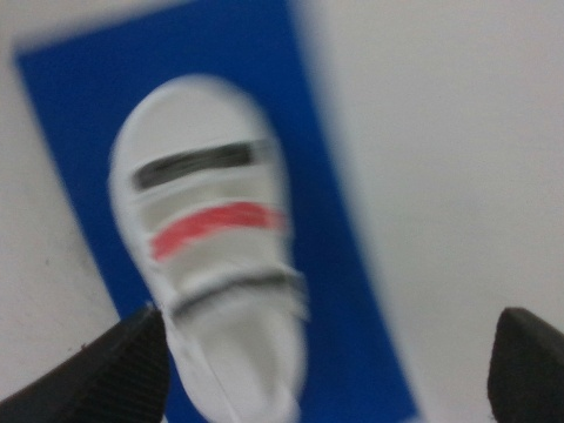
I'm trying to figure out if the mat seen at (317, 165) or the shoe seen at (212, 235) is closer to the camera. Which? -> shoe
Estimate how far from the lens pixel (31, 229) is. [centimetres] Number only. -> 17.8
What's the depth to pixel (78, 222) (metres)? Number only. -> 0.181
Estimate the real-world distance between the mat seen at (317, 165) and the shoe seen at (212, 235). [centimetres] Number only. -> 6.0
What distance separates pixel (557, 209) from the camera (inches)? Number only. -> 8.8
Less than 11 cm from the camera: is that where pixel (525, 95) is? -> No.
